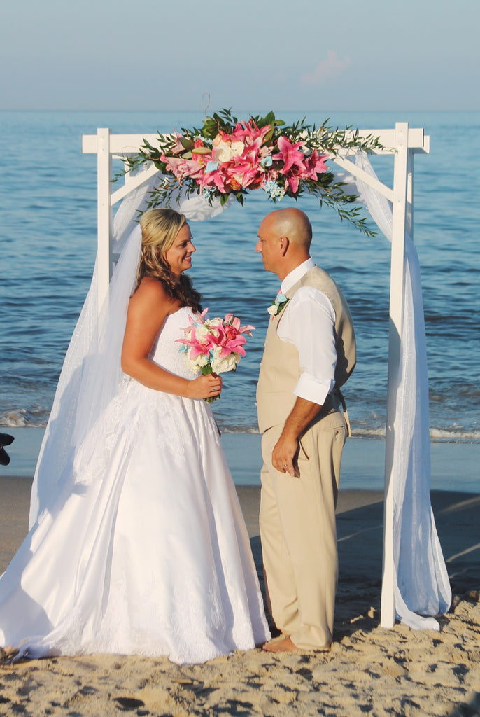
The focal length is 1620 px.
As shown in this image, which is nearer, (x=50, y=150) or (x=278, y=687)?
(x=278, y=687)

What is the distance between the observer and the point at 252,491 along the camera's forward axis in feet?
41.1

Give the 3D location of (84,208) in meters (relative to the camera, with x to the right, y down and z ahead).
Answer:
(-4.57, -4.41, 47.62)

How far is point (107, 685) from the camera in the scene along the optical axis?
21.8 ft

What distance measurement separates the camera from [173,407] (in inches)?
297

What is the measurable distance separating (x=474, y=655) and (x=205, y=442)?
1577 millimetres

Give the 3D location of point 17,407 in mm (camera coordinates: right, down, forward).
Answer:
(-2561, 569, 18687)

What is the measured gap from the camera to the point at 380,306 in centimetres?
3064

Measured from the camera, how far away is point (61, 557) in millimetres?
7562

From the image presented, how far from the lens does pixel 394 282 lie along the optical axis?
7934 mm

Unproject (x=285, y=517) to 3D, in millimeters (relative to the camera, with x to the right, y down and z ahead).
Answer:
(208, 731, 7473)

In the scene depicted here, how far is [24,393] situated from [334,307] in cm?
1346

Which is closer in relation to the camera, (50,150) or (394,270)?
(394,270)

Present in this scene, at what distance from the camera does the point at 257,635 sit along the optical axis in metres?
7.63

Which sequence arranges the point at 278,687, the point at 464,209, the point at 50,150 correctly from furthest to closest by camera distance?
the point at 50,150 > the point at 464,209 > the point at 278,687

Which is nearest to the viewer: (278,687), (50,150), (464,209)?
(278,687)

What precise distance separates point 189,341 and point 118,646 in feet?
4.57

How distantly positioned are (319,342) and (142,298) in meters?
0.95

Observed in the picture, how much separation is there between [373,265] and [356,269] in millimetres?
887

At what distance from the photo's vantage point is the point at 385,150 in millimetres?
7820

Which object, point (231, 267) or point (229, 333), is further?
point (231, 267)

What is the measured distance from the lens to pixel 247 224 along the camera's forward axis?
145ft

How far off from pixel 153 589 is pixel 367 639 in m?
1.20
